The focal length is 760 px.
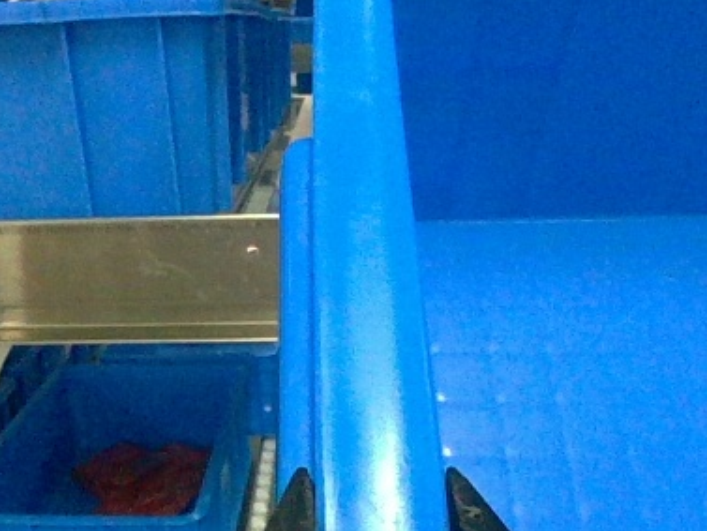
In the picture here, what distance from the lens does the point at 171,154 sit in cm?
55.5

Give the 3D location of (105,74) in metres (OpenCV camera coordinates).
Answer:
(-0.174, -0.134, 0.535)

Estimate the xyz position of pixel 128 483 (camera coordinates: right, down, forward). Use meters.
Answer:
(-0.333, 0.323, 1.088)

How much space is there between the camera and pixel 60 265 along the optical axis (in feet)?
1.855

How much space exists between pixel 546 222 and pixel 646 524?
132mm

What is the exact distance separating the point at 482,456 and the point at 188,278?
34.7cm

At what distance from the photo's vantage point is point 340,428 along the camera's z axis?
3.79 inches

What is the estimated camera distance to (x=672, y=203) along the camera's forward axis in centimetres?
32.4

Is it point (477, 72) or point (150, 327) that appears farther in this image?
point (150, 327)

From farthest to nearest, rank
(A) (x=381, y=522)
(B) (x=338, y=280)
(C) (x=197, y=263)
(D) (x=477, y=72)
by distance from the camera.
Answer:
(C) (x=197, y=263) > (D) (x=477, y=72) > (B) (x=338, y=280) > (A) (x=381, y=522)

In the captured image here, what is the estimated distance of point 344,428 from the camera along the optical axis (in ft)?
0.316

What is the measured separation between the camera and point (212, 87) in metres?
0.547

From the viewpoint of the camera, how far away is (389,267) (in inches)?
4.35

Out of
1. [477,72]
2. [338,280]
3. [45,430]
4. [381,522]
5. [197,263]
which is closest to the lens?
[381,522]

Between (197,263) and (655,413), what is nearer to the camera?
(655,413)

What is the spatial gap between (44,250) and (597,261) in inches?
16.27

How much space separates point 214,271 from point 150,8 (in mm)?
184

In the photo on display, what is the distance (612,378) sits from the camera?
28.2 centimetres

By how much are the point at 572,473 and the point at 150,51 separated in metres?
0.412

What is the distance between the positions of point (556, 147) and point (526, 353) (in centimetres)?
8.0

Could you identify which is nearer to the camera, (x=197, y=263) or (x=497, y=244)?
(x=497, y=244)

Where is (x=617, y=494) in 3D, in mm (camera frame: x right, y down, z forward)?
(88, 77, 253)

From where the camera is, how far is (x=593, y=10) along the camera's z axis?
24.4 centimetres
